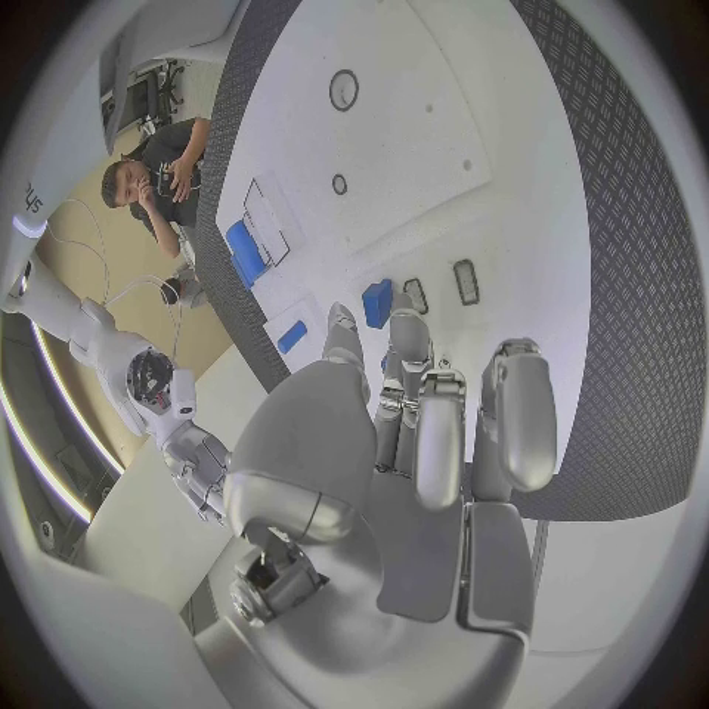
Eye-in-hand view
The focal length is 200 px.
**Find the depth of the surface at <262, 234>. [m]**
0.185 metres

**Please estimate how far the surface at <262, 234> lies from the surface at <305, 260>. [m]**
0.055 metres

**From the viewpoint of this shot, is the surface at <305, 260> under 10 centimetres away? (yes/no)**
No

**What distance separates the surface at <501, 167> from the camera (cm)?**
7.0 centimetres

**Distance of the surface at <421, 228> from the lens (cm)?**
11.3 centimetres

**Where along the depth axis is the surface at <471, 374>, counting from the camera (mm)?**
148 millimetres

